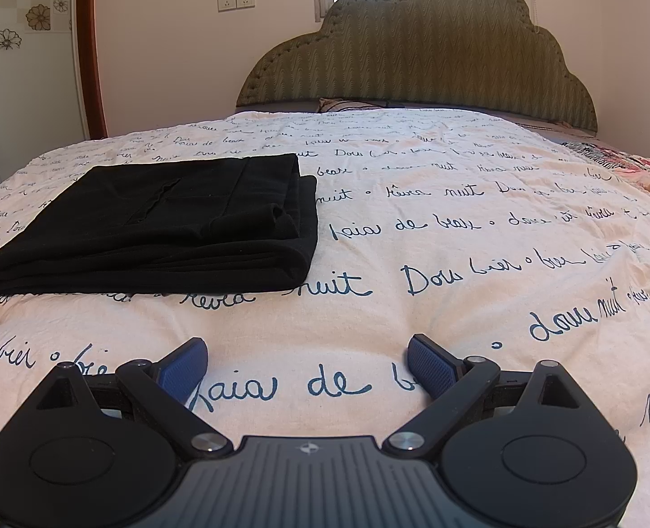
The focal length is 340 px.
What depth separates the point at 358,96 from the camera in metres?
1.42

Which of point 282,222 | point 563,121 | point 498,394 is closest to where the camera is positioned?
point 498,394

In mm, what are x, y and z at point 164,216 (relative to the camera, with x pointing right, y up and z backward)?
(-108, 32, -206)

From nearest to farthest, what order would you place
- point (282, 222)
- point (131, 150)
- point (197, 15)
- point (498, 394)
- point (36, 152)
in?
point (498, 394), point (282, 222), point (131, 150), point (36, 152), point (197, 15)

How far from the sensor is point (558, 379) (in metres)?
0.07

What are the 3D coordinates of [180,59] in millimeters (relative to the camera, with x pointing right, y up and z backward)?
(-674, 976, -1275)

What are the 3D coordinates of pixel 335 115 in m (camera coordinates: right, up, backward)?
(0.025, 0.330, -0.697)

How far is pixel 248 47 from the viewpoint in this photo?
1.28 m

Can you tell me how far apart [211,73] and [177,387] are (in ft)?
5.32

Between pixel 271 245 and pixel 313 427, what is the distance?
9.8 centimetres

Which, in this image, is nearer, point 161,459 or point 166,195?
point 161,459

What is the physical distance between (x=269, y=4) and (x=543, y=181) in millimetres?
1471

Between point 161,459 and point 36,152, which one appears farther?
point 36,152

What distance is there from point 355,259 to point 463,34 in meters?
1.72

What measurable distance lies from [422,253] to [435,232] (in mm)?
32

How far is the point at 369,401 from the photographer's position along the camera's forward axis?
0.12 meters

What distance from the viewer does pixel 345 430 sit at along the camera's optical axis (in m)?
0.11

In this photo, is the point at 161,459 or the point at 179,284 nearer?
the point at 161,459

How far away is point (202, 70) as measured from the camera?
1.32 m

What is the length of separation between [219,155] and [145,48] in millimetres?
1410

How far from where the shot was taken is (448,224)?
0.24 metres

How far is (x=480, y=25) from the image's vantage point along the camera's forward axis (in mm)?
1263

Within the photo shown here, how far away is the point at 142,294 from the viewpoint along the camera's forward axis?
167mm
